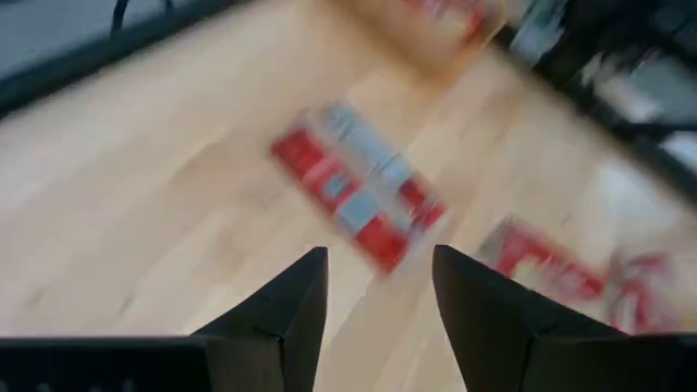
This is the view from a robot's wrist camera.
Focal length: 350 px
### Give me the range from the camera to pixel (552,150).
0.489 metres

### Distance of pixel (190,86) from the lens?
0.334 metres

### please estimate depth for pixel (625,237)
0.461 metres

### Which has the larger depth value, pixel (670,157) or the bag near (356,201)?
Pixel (670,157)

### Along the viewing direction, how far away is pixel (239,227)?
0.291 metres

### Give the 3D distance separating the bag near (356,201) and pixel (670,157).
0.561 metres

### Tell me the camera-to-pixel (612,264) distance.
0.427 metres

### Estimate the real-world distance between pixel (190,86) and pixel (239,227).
0.150 metres

